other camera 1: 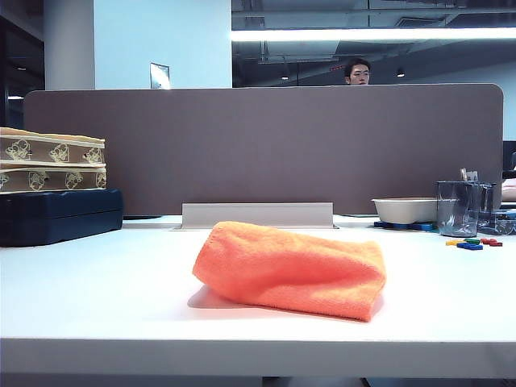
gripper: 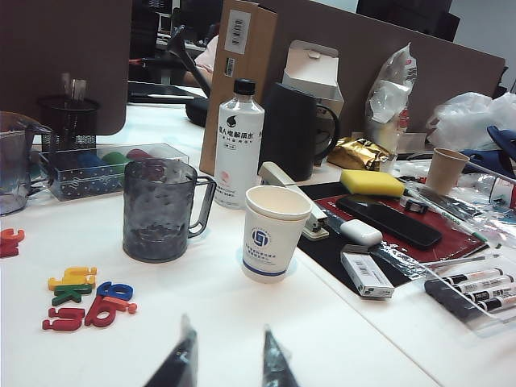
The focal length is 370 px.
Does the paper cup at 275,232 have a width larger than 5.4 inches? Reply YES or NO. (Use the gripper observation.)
NO
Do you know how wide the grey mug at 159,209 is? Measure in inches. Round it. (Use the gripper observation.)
4 inches
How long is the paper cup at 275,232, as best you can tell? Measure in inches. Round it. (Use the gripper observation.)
4 inches
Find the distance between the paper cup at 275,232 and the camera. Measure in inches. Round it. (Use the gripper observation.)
15 inches
